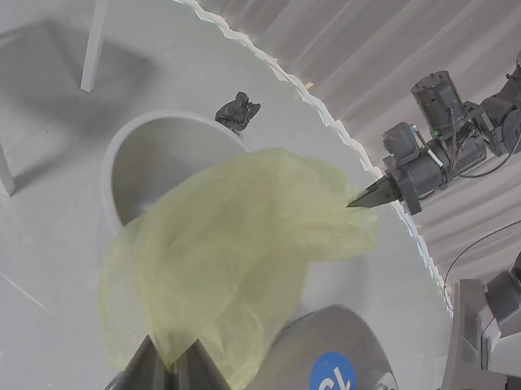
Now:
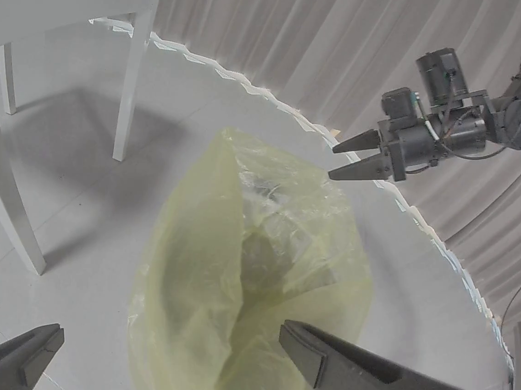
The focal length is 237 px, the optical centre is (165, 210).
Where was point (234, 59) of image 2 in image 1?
[214, 2]
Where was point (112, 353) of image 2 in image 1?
[77, 265]
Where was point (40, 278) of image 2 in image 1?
[10, 199]
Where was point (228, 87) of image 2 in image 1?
[204, 28]
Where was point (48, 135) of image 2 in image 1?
[17, 66]
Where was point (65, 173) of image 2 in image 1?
[34, 102]
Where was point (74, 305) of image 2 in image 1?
[41, 223]
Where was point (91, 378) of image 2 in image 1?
[58, 288]
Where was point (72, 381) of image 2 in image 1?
[41, 291]
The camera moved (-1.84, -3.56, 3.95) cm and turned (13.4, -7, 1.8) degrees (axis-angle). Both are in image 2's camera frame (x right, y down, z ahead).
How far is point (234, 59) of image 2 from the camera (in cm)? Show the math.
Same point in image 1: (214, 2)
Lens distortion: too large to triangulate
Depth ≈ 118.2 cm
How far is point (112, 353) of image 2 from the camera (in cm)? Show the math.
Same point in image 1: (77, 265)
Lens distortion: too large to triangulate
Depth ≈ 33.7 cm
